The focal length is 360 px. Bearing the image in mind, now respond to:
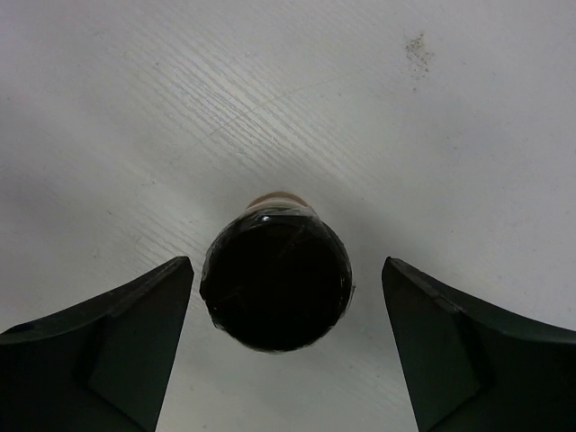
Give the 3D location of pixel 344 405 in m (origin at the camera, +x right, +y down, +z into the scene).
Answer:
(0.035, 0.114, 0.210)

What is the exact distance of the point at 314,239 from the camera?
92 mm

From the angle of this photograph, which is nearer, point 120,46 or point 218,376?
point 120,46

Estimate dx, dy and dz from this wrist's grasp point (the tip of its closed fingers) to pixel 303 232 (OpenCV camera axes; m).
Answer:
(0.005, -0.016, -0.057)

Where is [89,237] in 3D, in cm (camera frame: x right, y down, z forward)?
(-10.8, 1.2, 19.4)

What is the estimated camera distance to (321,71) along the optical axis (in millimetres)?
188

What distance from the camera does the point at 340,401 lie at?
0.210 m

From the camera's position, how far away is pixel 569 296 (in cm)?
20.7

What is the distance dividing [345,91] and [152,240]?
0.133m

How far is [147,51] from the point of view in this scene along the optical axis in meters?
0.184

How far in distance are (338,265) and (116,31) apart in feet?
0.570

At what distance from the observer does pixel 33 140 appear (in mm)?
187

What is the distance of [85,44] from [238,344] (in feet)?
0.597

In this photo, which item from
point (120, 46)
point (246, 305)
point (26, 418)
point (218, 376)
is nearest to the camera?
point (26, 418)

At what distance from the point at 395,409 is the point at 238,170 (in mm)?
169

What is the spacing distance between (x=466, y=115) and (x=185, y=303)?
6.84 inches

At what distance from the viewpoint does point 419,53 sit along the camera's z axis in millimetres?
188

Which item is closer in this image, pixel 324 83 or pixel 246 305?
pixel 246 305

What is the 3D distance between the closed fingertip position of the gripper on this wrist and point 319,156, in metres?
0.071

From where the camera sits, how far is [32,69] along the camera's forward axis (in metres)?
0.183

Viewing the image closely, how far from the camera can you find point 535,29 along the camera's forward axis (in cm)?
18.9

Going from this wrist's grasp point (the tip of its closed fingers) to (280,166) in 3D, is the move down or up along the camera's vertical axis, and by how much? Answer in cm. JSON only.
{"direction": "up", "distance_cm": 4.7}

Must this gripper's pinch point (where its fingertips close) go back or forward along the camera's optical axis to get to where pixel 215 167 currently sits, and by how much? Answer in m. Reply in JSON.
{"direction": "forward", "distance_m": 0.043}

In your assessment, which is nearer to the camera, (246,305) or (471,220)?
(246,305)

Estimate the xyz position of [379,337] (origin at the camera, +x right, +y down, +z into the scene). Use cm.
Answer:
(5.5, 7.2, 20.6)

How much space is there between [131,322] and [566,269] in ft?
0.766

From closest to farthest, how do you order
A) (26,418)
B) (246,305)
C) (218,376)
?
(26,418)
(246,305)
(218,376)
